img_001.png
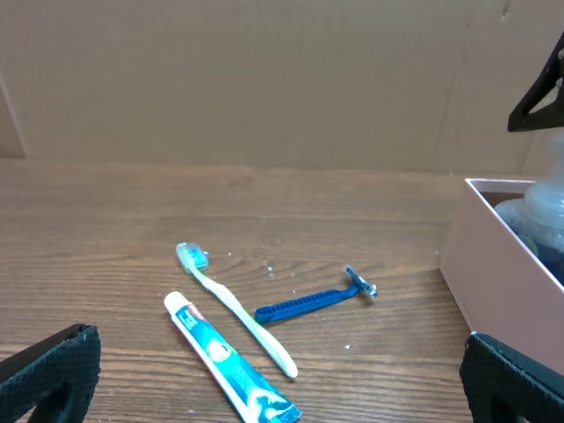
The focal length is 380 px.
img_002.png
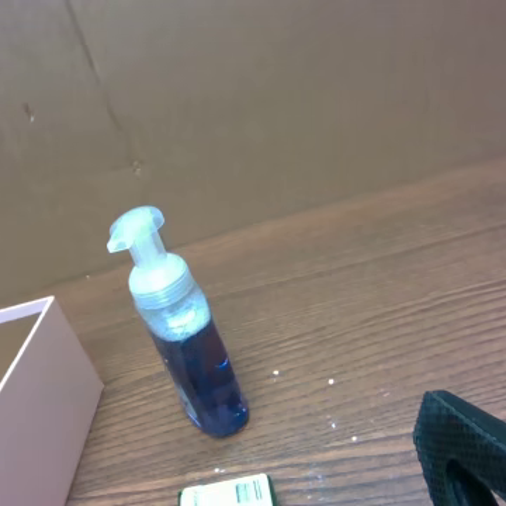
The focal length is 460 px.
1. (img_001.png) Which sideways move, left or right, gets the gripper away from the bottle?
left
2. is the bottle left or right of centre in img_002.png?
left
